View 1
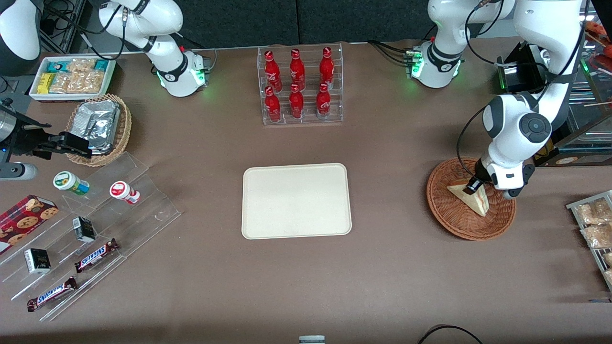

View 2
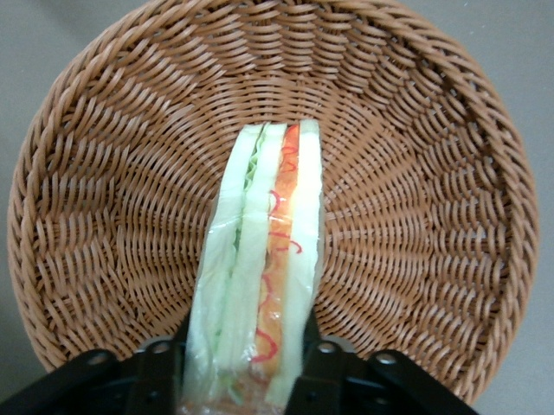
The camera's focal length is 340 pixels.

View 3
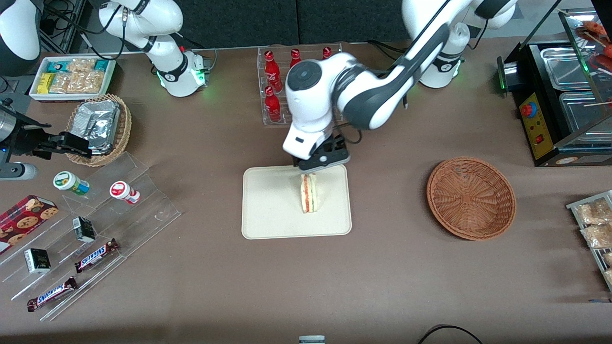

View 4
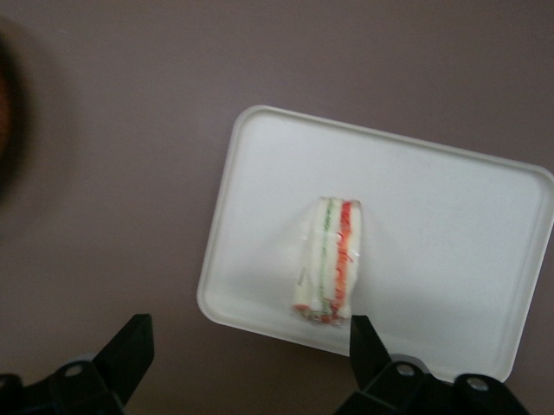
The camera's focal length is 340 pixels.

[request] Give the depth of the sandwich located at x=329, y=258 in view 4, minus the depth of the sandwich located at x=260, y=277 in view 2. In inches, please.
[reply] 8.8 in
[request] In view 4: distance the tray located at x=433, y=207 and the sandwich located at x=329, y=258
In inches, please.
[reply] 5.5 in
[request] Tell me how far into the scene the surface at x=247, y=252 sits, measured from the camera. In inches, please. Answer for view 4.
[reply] 16.1 in
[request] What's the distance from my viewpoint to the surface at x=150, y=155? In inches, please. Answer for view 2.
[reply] 8.8 in
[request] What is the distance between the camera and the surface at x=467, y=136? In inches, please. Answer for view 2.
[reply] 7.5 in
